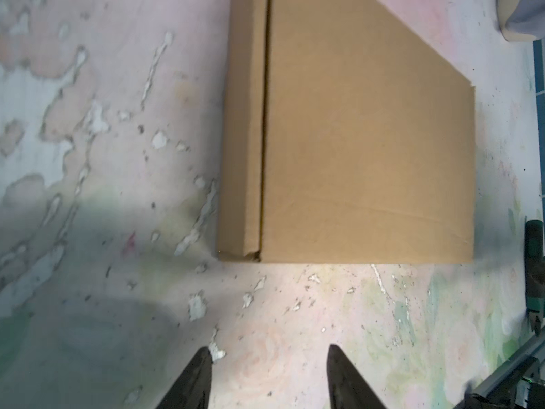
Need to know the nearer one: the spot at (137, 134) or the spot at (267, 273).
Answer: The spot at (137, 134)
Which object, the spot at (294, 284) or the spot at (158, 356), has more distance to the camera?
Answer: The spot at (294, 284)
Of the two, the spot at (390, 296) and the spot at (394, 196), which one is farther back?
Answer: The spot at (390, 296)
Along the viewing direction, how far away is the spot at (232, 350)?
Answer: 11.8 centimeters
